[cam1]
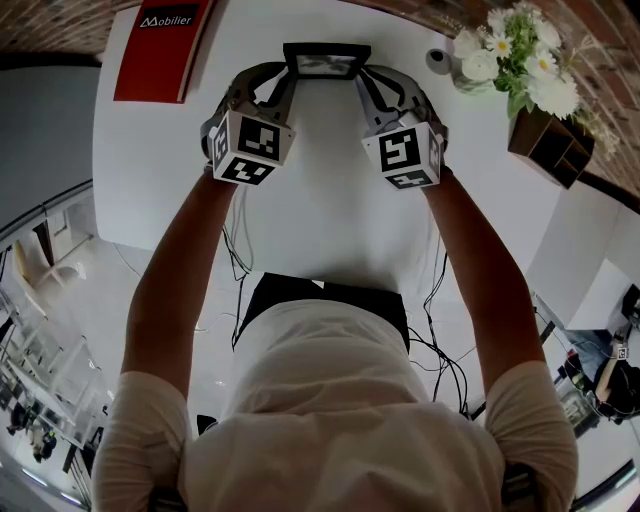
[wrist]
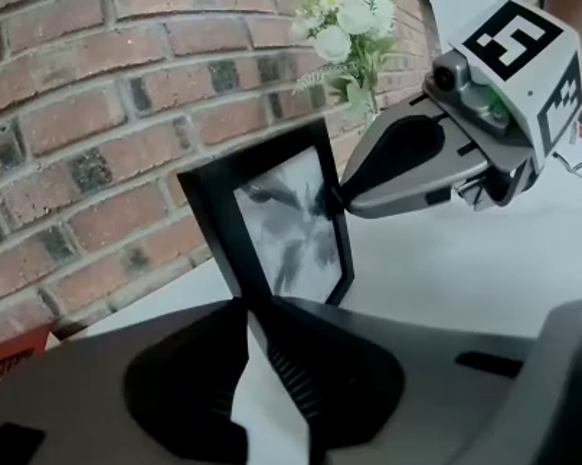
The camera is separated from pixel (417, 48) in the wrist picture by 26 in.
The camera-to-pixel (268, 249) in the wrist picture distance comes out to 5 in.
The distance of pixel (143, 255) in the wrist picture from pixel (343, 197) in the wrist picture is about 9 in.
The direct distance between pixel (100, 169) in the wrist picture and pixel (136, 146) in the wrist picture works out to 2 in.
